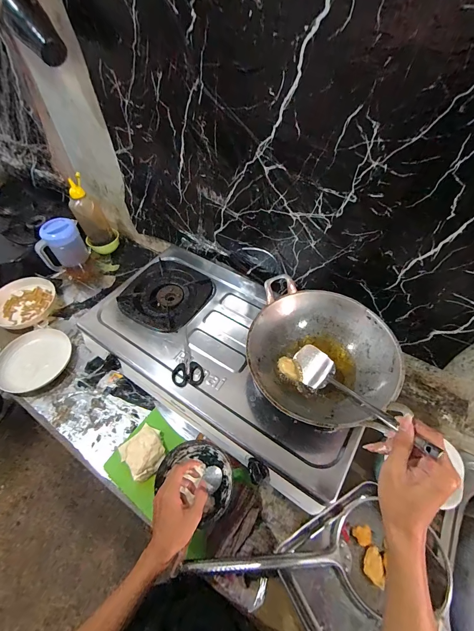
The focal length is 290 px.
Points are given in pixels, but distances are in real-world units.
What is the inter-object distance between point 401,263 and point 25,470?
5.322ft

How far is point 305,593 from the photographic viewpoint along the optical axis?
1.675 ft

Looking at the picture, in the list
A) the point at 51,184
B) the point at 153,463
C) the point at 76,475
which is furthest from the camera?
the point at 76,475

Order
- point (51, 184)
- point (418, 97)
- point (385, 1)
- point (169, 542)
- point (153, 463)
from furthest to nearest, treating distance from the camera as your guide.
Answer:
point (51, 184) > point (153, 463) > point (169, 542) > point (418, 97) > point (385, 1)

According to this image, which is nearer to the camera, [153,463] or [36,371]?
[153,463]

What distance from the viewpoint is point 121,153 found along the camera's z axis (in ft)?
2.599

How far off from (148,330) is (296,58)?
60.0 cm

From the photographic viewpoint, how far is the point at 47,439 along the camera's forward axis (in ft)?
4.371

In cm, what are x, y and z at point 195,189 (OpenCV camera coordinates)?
(-10.7, -32.3, 73.9)

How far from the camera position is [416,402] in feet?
2.331

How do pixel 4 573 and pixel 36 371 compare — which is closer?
pixel 36 371

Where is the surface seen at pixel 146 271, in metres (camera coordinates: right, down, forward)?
(-0.255, -0.125, 0.809)

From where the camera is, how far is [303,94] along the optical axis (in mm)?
465

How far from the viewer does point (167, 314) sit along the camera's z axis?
0.738 m

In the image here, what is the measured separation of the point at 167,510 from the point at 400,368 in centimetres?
47.4

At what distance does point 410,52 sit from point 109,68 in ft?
1.978

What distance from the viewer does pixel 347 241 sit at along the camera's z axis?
59.6 centimetres

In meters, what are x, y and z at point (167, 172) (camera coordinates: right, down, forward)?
(-0.182, -0.374, 0.755)

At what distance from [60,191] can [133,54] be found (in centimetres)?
63.4

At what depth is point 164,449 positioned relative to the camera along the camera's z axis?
633 mm

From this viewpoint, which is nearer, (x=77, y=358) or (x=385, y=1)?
(x=385, y=1)

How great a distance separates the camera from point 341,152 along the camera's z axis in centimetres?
48.8

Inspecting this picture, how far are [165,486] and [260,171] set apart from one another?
2.053 feet
